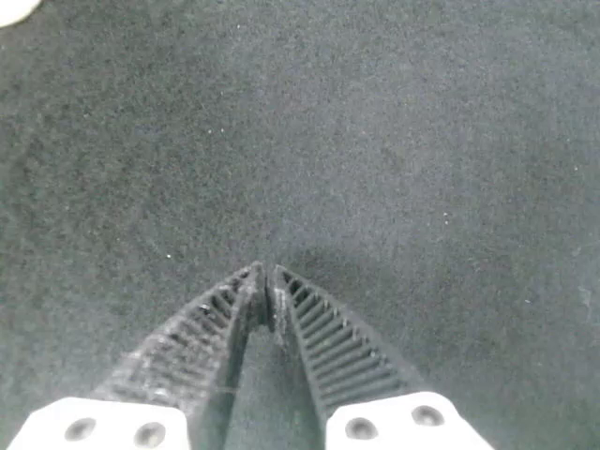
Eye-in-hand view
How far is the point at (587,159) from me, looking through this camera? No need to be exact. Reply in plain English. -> Roughly 156 mm.
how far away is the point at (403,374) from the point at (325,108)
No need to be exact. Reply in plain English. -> approx 94 mm
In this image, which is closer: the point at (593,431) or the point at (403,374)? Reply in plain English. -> That would be the point at (403,374).
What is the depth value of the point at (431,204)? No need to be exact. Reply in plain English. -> 146 mm from the camera.
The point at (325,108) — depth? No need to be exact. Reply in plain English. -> I'd say 148 mm.
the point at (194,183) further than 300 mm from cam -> nope
